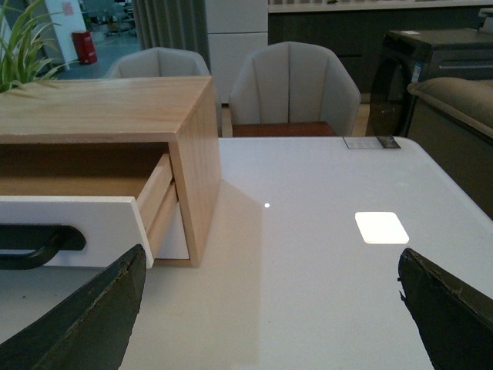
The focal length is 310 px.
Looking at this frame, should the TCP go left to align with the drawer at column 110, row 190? Yes
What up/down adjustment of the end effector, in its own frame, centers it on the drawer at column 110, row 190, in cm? It's 12.9 centimetres down in the gripper's frame.
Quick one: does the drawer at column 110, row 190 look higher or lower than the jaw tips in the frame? In the frame, the drawer at column 110, row 190 appears higher than the jaw tips.
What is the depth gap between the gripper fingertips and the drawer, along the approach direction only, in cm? Close to 26.2 centimetres.
